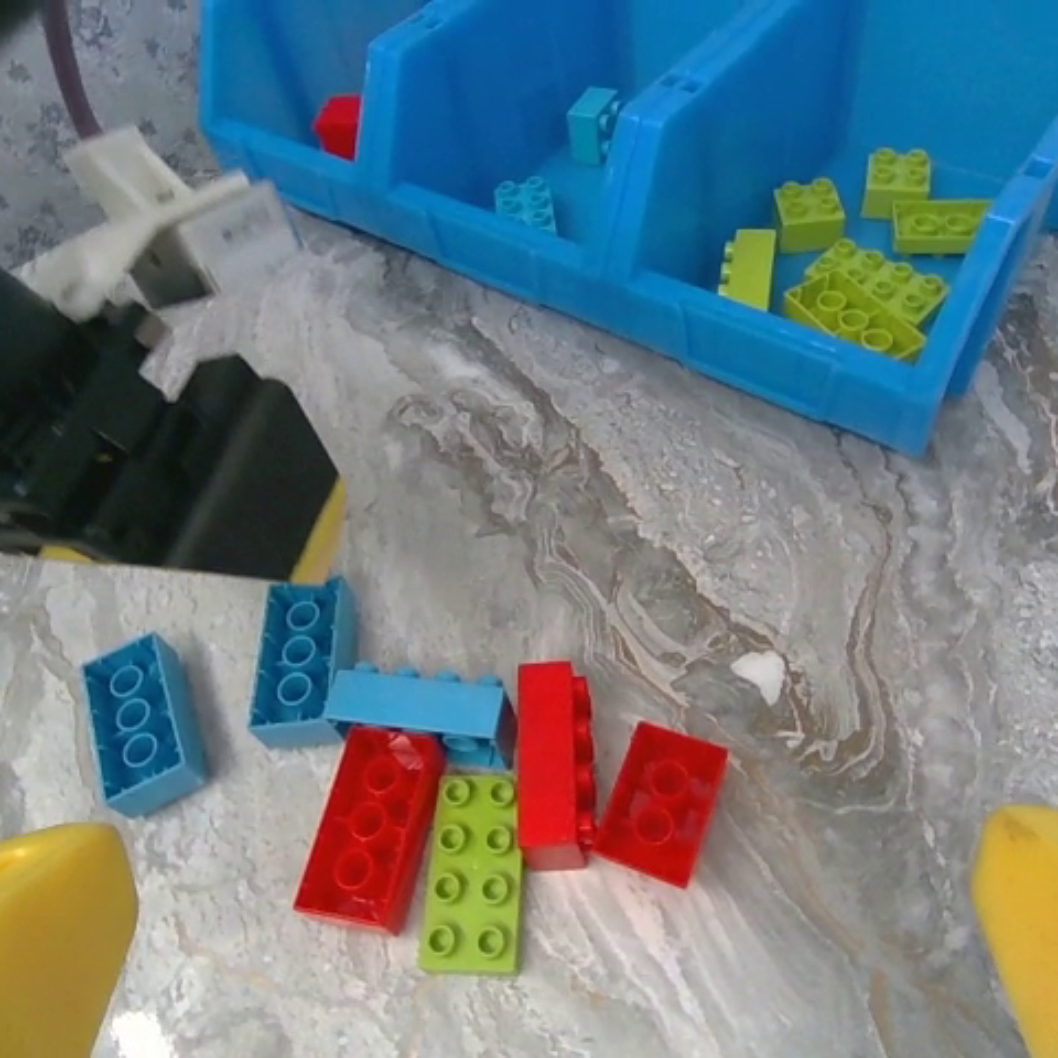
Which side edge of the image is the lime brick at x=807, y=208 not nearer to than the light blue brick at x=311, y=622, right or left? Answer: left
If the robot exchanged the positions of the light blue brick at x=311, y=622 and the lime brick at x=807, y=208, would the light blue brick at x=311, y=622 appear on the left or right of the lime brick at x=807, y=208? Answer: right
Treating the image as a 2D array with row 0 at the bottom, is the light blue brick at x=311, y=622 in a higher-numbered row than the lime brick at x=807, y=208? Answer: no
